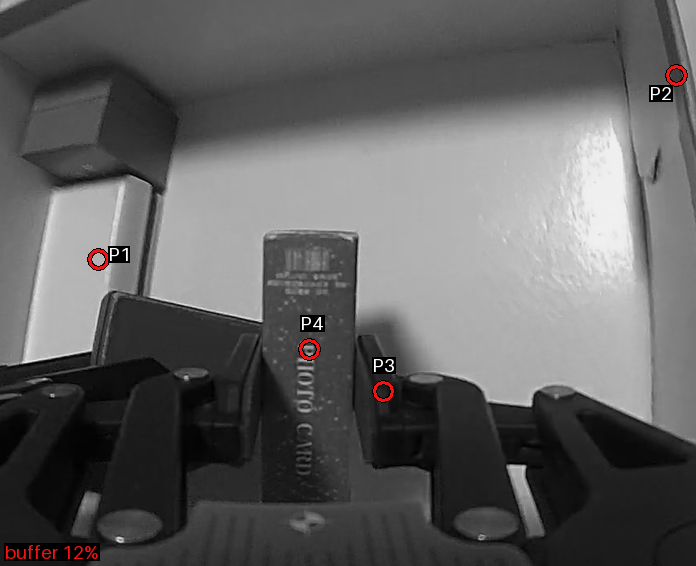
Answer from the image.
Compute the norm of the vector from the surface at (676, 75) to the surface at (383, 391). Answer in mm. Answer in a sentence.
My estimate is 100 mm.
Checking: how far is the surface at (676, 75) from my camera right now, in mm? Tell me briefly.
Around 123 mm.
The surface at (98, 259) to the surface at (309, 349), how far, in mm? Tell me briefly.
Around 189 mm.
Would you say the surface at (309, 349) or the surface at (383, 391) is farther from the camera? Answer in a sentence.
It would be the surface at (309, 349).
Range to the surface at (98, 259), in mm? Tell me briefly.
Depth: 283 mm.
